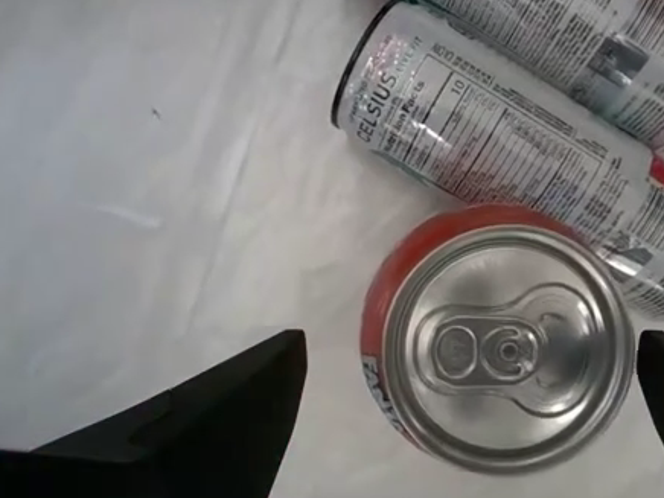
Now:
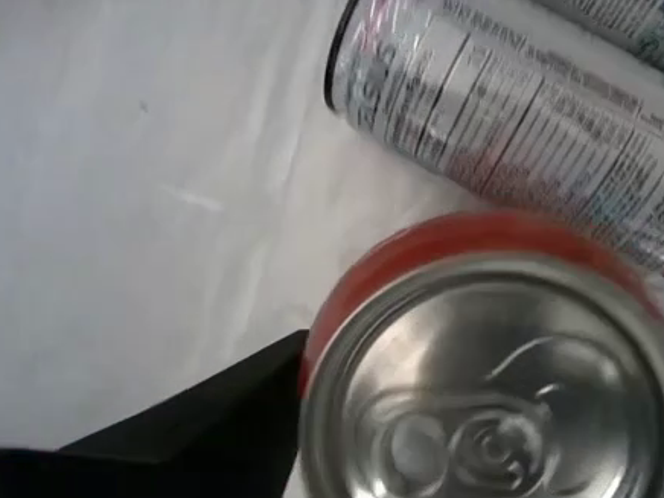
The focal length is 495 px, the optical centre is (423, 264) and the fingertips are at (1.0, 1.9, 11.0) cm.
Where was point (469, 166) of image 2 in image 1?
[447, 172]
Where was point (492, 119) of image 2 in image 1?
[467, 136]
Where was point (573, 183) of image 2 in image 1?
[526, 187]
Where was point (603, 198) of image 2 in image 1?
[548, 198]
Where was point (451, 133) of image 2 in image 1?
[434, 145]
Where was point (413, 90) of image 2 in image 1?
[407, 111]
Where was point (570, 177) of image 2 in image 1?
[524, 182]
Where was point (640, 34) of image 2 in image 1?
[573, 82]
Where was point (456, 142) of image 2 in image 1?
[437, 152]
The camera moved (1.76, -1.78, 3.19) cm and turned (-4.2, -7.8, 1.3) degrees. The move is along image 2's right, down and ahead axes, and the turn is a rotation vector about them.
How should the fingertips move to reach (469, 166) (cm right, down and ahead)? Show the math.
Same point in image 1: (447, 172)
Lens distortion: small
With the camera's turn undone = (447, 172) rotated by (4.2, 7.8, -1.3) degrees = (514, 131)
Disparity in x = 514 - 469 = 45 px
Pixels from centre = 514 - 423 = 91 px
Depth = (focal length × move right - pixels from centre × move ahead) / disparity = (495 × 1.76 - 91 × 3.19) / 45 = (871.2 - 290.29) / 45 = 580.91 / 45 = 12.9 cm
Right of the camera = (x - centre x) × depth / focal length = (469 - 423) × 12.9 / 495 = 1.2 cm
Down from the camera = (y - centre y) × depth / focal length = (166 - 264) × 12.9 / 495 = -2.6 cm
Offset = (right, down, depth) - fingertips = (1.2, -2.6, 12.9) - (1.0, 1.9, 11.0) = (0.2, -4.5, 1.9) cm
Would closing now pinch that exact spot? no
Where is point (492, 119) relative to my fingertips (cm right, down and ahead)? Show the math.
Same point in image 1: (467, 136)
Lens distortion: small
With the camera's turn undone = (467, 136) rotated by (4.2, 7.8, -1.3) degrees = (534, 91)
Disparity in x = 534 - 492 = 42 px
Pixels from centre = 534 - 423 = 111 px
Depth = (focal length × move right - pixels from centre × move ahead) / disparity = (495 × 1.76 - 111 × 3.19) / 42 = (871.2 - 354.09) / 42 = 517.11 / 42 = 12.3 cm
Right of the camera = (x - centre x) × depth / focal length = (492 - 423) × 12.3 / 495 = 1.7 cm
Down from the camera = (y - centre y) × depth / focal length = (119 - 264) × 12.3 / 495 = -3.6 cm
Offset = (right, down, depth) - fingertips = (1.7, -3.6, 12.3) - (1.0, 1.9, 11.0) = (0.7, -5.5, 1.3) cm
Would closing now pinch that exact spot? no
